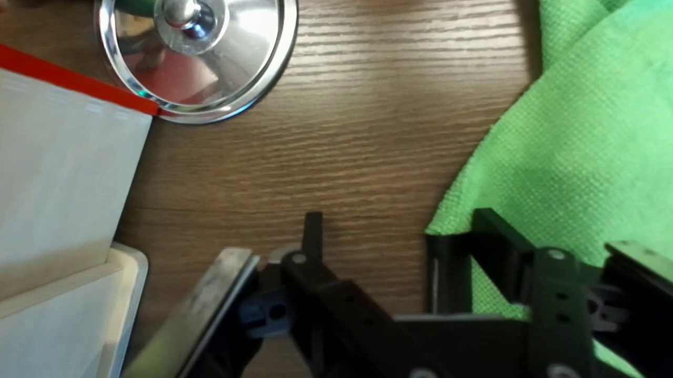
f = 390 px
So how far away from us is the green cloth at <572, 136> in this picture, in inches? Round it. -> About 6 in from the camera.
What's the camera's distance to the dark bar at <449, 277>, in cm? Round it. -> That's 16 cm.
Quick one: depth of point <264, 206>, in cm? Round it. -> It's roughly 19 cm from the lens.
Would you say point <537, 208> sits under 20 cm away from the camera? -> yes
